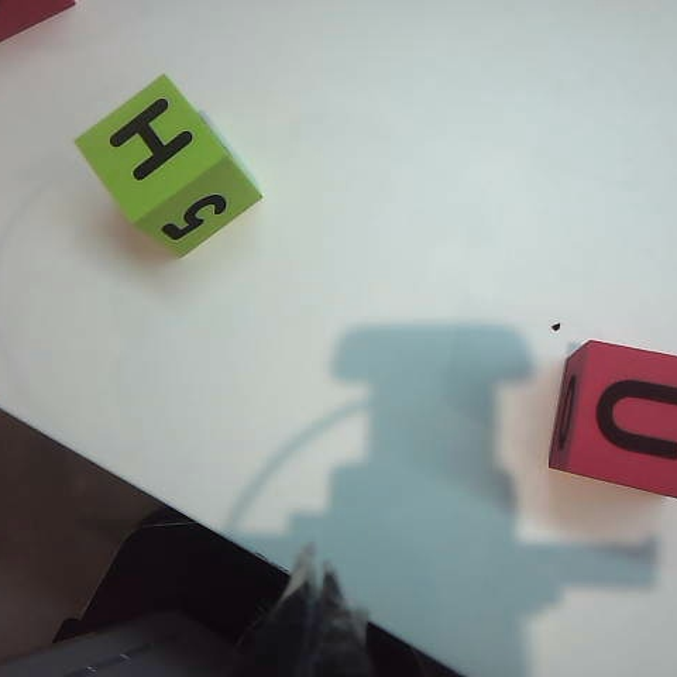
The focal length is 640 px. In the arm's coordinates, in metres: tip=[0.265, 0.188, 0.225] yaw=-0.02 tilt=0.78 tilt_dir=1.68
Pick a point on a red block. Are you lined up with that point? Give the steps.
Red block: at (642, 412)
Where the gripper would land if it went straight down: (415, 519)
Error right in the image ≈ 0.086 m
Error up in the image ≈ 0.043 m
Image right, in the arm's axes = (cos(yaw), sin(yaw)) = (cos(-0.02), sin(-0.02)) = (1.000, -0.020)
Image up, in the arm's axes = (-sin(yaw), cos(yaw)) = (0.020, 1.000)
Move = error right · image right + error up · image up = 0.086 · (1.000, -0.020) + 0.043 · (0.020, 1.000) = (0.087, 0.041) m
Goal = tip + move = (0.265, 0.188) + (0.087, 0.041) = (0.352, 0.229) m
Length of the move = √(0.087² + 0.041²) = 0.096 m
Lined up (within 0.02 m)? 0.096 ≥ 0.02, so no
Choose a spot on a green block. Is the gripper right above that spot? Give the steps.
Green block: at (162, 162)
Where the gripper would land if it went straight down: (415, 519)
Error right in the image ≈ -0.105 m
Error up in the image ≈ 0.148 m
Image right, in the arm's axes = (cos(yaw), sin(yaw)) = (cos(-0.02), sin(-0.02)) = (1.000, -0.020)
Image up, in the arm's axes = (-sin(yaw), cos(yaw)) = (0.020, 1.000)
Move = error right · image right + error up · image up = -0.105 · (1.000, -0.020) + 0.148 · (0.020, 1.000) = (-0.102, 0.150) m
Goal = tip + move = (0.265, 0.188) + (-0.102, 0.150) = (0.163, 0.338) m
Length of the move = √((-0.102)² + 0.150²) = 0.181 m
Lined up (within 0.02 m)? 0.181 ≥ 0.02, so no
